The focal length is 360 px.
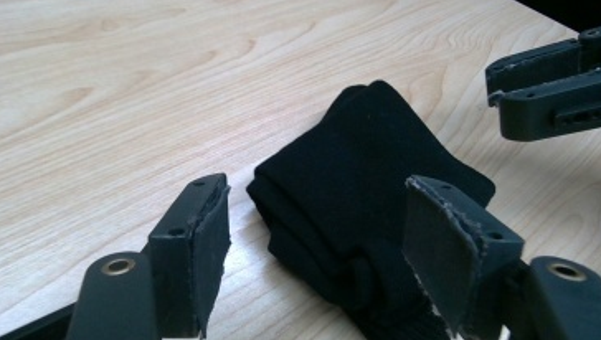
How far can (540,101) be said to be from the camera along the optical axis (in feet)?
0.507

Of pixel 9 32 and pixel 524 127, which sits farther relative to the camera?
pixel 9 32

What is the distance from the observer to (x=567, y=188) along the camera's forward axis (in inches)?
8.91

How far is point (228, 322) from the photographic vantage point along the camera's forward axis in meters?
0.131

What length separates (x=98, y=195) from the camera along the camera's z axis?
15.3 centimetres

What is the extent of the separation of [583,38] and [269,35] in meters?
0.186

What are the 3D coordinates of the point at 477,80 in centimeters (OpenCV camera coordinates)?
(14.0, -7.1, 29.2)

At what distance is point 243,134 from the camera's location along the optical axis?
0.645 ft

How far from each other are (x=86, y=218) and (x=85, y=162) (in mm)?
32

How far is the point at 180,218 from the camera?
0.229 ft

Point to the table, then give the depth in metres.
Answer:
(81, 89), 0.192 metres

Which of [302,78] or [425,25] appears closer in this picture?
[302,78]

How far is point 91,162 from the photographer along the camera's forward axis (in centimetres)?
16.3

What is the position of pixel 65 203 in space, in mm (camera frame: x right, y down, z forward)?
(-101, 15, 147)

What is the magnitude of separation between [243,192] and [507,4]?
1.359ft

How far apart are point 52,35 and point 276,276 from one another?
20.6cm

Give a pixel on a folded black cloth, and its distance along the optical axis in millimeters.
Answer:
(362, 188), 152 millimeters

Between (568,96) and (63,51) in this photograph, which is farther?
(63,51)

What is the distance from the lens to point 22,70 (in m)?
0.192
